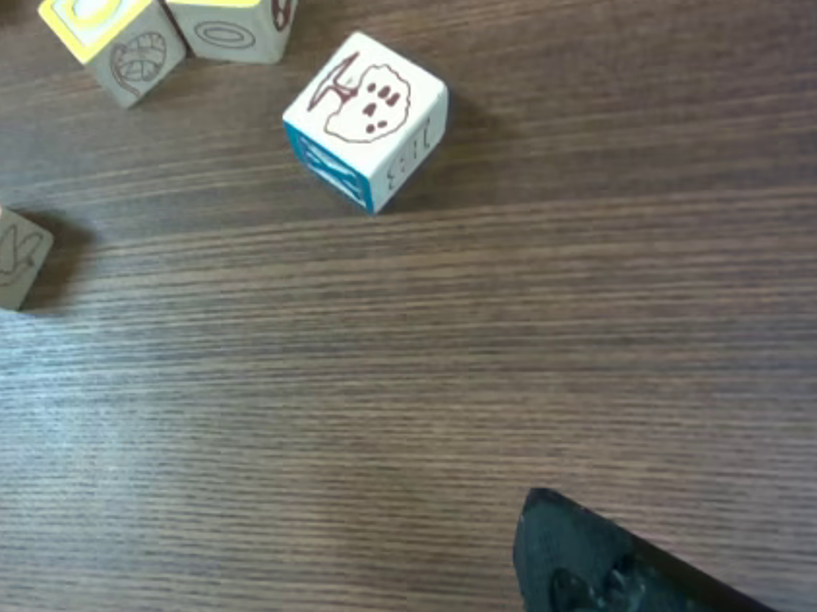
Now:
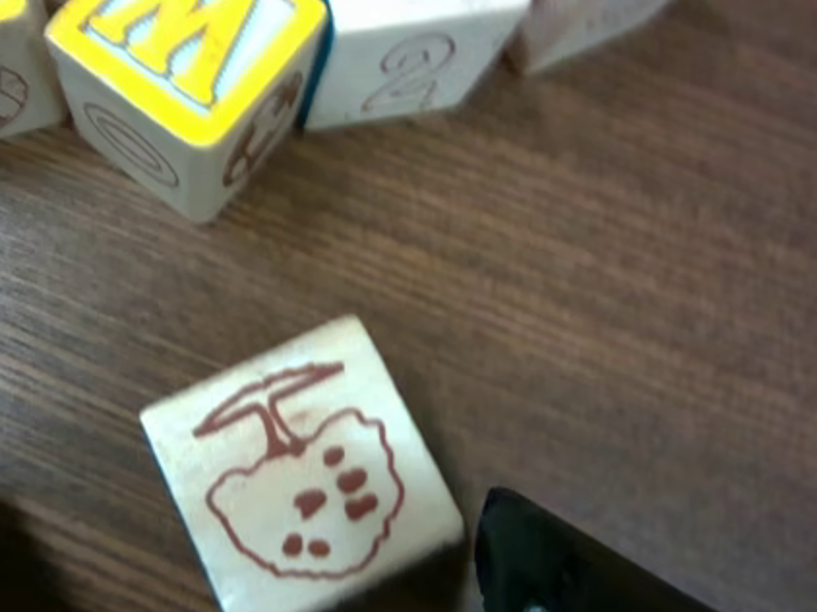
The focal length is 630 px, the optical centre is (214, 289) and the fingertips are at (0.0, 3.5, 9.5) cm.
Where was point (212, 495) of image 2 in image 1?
[326, 128]
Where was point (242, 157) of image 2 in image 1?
[279, 11]
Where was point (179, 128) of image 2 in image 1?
[241, 3]
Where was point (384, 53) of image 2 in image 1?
out of view
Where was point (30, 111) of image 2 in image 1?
[169, 54]
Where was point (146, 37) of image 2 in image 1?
out of view
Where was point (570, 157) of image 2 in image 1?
out of view
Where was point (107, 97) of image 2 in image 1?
[204, 12]
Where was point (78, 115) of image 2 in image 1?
[193, 42]
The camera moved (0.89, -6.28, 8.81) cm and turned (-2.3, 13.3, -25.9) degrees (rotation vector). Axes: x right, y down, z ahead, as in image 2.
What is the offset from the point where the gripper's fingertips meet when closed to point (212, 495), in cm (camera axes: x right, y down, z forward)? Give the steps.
Match in image 1: (326, 128)
Lens distortion: small
Corrected for the turn = (326, 128) rotated by (2.3, -13.3, 25.9) degrees = (247, 138)
Shift in y = 138 - 495 = -357 px
Pixels from centre = 138 - 289 = -151 px
Depth = (focal length * move down - pixels from centre * move ahead) / shift = (630 * (-6.28) - (-151) * 8.81) / (-357) = (-3956.4 - (-1330.31)) / (-357) = -2626.09 / (-357) = 7.4 cm
Right of the camera = (x - centre x) * depth / focal length = (212 - 214) * 7.4 / 630 = 0.0 cm
Down from the camera = (y - centre y) * depth / focal length = (495 - 289) * 7.4 / 630 = 2.4 cm
Offset = (right, down, depth) - fingertips = (0.0, 2.4, 7.4) - (0.0, 3.5, 9.5) = (0.0, -1.1, -2.1) cm
If I closed now, would that point be between the fingertips? no
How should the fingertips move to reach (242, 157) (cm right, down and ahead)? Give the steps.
Match in image 1: (279, 11)
Lens distortion: small
Corrected for the turn = (279, 11) rotated by (2.3, -13.3, 25.9) degrees = (258, 11)
Shift in y = 11 - 157 = -146 px
Pixels from centre = 11 - 289 = -278 px
Depth = (focal length * move down - pixels from centre * move ahead) / shift = (630 * (-6.28) - (-278) * 8.81) / (-146) = (-3956.4 - (-2449.18)) / (-146) = -1507.22 / (-146) = 10.3 cm
Right of the camera = (x - centre x) * depth / focal length = (242 - 214) * 10.3 / 630 = 0.5 cm
Down from the camera = (y - centre y) * depth / focal length = (157 - 289) * 10.3 / 630 = -2.2 cm
Offset = (right, down, depth) - fingertips = (0.5, -2.2, 10.3) - (0.0, 3.5, 9.5) = (0.5, -5.7, 0.8) cm
If I closed now, would that point be between the fingertips? no
